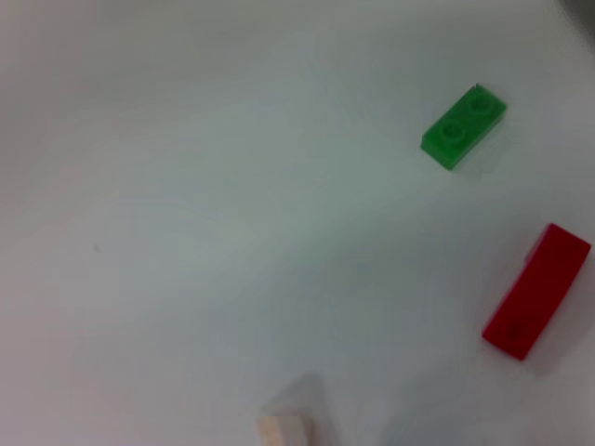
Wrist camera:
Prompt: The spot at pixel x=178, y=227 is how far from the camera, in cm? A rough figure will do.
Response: 23 cm

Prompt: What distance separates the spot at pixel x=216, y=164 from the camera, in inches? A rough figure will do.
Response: 9 in

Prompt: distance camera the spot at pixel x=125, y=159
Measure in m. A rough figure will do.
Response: 0.24 m

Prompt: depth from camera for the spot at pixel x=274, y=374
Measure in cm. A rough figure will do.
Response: 21 cm

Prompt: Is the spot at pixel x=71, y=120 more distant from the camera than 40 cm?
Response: No

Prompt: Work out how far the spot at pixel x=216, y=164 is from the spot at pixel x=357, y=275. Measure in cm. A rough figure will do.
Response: 7 cm

